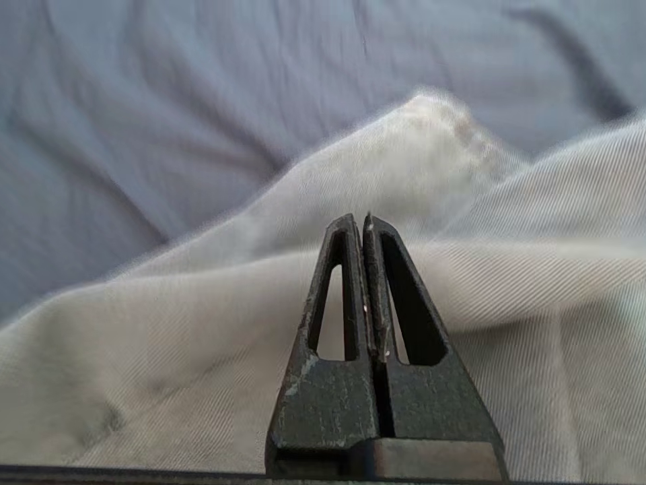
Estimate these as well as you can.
Operator: Which one is more distant from the lens: the point at 527,108 or the point at 218,411? Use a full sentence.
Robot: Between the point at 527,108 and the point at 218,411, the one lying at greater depth is the point at 527,108.
Operator: Determine the distance from the point at 493,345 to the point at 624,20. Use a full sentence.
Robot: The distance of the point at 493,345 from the point at 624,20 is about 13.0 inches.
Operator: What's the 3D distance the point at 265,34 to the point at 212,30? Use a full sentence.
Robot: The 3D distance between the point at 265,34 and the point at 212,30 comes to 1.8 inches.
Operator: Between the point at 527,108 and the point at 313,48, what's the distance? Use a full sentence.
Robot: The straight-line distance between the point at 527,108 and the point at 313,48 is 6.7 inches.
Operator: Please report the distance between the lens and the point at 313,48. Use a full sentence.
Robot: The point at 313,48 sits 13.8 inches from the camera.
Operator: Compare the depth of the point at 212,30 and the point at 493,345; which is closer to the camera? Use a full sentence.
Robot: Weighing the point at 212,30 against the point at 493,345 for camera distance, the nearer is the point at 493,345.
